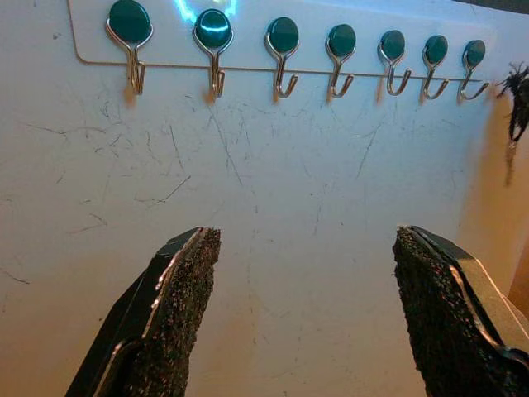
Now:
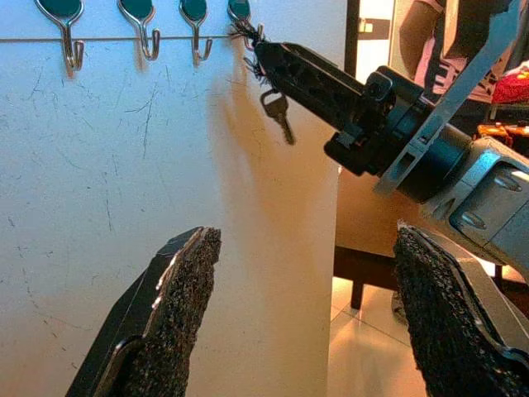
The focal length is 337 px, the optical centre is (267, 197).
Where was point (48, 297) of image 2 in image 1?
[258, 275]
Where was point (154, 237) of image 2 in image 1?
[343, 250]
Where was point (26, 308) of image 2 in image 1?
[243, 279]
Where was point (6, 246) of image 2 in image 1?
[248, 226]
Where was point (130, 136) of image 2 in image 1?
[352, 157]
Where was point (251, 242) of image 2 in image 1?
hidden
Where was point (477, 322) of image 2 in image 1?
on the gripper
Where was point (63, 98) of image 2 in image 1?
[317, 118]
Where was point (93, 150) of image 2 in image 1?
[324, 163]
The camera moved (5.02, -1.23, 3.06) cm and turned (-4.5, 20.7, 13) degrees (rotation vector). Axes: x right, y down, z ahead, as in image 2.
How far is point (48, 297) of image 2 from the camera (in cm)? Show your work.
Match in image 1: (258, 275)
Lens distortion: small
Corrected for the turn = (258, 275) rotated by (4.5, -20.7, -13) degrees = (148, 266)
Shift in x = 148 - 48 = 100 px
Pixels from centre = 148 - 267 = -119 px
Depth = (focal length * move right - pixels from centre * move ahead) / shift = (337 * 5.02 - (-119) * 3.06) / 100 = (1691.74 - (-364.14)) / 100 = 2055.88 / 100 = 20.6 cm
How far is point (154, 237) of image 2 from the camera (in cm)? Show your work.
Match in image 1: (343, 250)
Lens distortion: small
Corrected for the turn = (343, 250) rotated by (4.5, -20.7, -13) degrees = (227, 218)
Shift in x = 227 - 154 = 73 px
Pixels from centre = 227 - 267 = -40 px
Depth = (focal length * move right - pixels from centre * move ahead) / shift = (337 * 5.02 - (-40) * 3.06) / 73 = (1691.74 - (-122.4)) / 73 = 1814.14 / 73 = 24.9 cm
